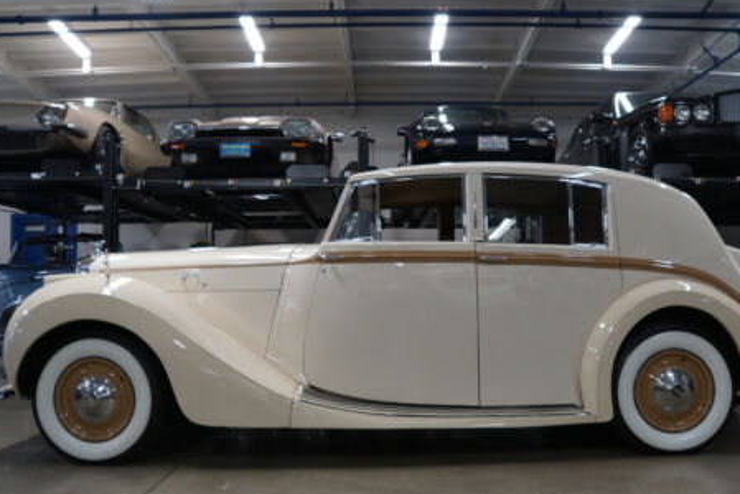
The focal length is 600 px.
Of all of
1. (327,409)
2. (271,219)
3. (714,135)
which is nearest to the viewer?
(327,409)

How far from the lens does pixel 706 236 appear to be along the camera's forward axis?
313cm

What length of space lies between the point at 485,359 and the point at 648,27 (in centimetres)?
730

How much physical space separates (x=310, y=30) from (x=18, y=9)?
4009mm

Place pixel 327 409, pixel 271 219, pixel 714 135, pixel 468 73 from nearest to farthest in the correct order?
pixel 327 409, pixel 714 135, pixel 271 219, pixel 468 73

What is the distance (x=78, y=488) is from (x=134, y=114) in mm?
6006

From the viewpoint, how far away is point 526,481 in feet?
8.74

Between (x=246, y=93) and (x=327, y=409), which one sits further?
(x=246, y=93)

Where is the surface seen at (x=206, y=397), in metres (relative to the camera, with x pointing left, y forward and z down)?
(0.77, 2.87, 0.72)

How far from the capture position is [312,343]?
2980mm

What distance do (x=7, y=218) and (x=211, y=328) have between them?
12.7m

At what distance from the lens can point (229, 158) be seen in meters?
6.13

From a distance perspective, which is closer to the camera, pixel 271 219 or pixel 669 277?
pixel 669 277

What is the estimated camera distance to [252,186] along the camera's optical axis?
6.12 meters

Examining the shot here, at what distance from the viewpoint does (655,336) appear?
9.86 ft

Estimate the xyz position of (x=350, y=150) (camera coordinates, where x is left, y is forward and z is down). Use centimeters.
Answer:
(42, 1314, -212)

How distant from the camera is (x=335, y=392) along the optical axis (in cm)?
293

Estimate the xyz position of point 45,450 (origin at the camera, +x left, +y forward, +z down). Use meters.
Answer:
(1.81, 3.40, 1.14)

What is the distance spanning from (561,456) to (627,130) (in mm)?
4443

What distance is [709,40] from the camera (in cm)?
969

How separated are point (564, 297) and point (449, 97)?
1008cm

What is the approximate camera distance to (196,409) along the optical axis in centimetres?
288
